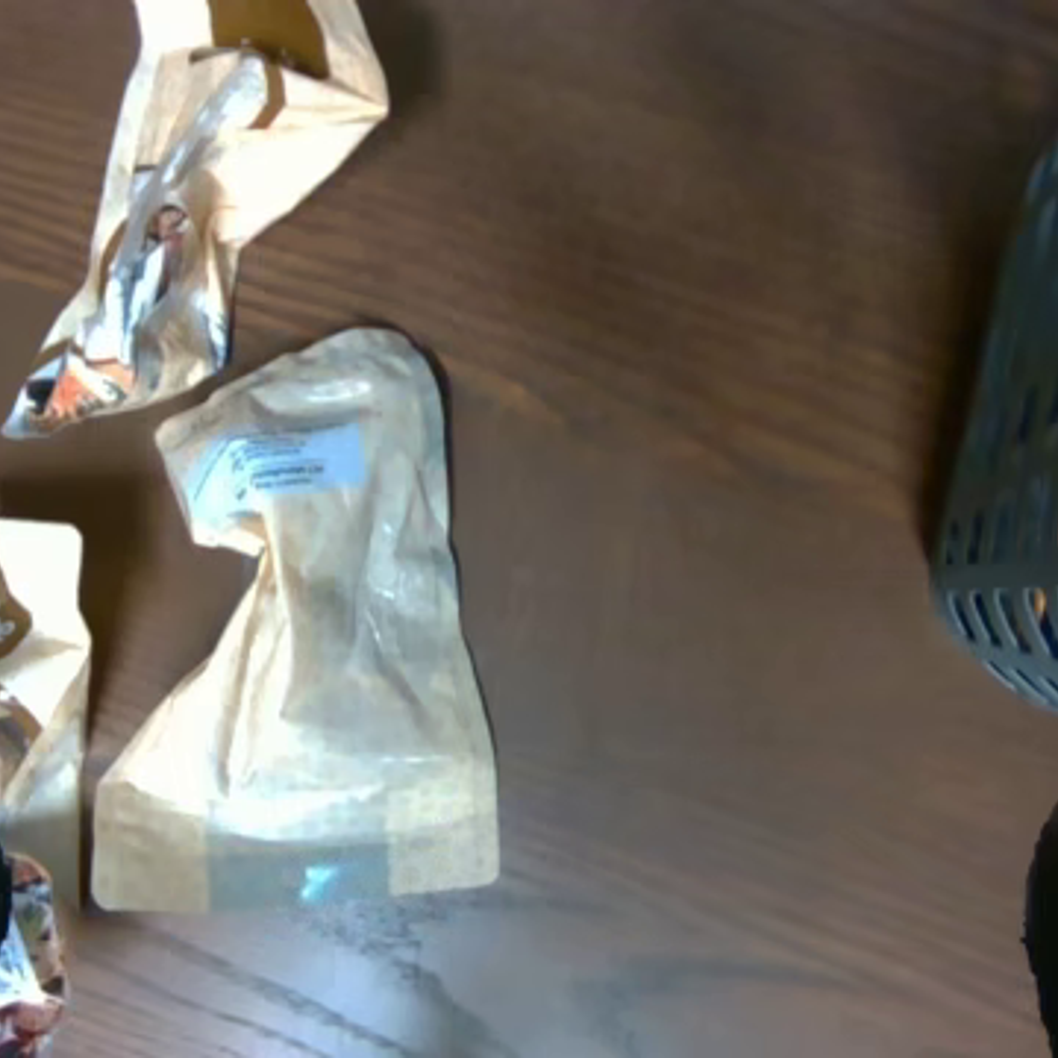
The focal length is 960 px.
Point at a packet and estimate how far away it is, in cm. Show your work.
Pixel: (298, 789)
Edge pixels: (271, 364), (298, 904)
Size in the image = sqrt((298 - 271)^2 + (904 - 364)^2) = 541 px
Actual size ≈ 21.0 cm
Depth = focal length * actual size / size in the image = 960 * 21.0 / 541 = 37.3 cm
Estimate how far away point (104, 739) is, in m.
0.395
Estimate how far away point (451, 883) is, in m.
0.377
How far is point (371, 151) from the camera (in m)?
0.415
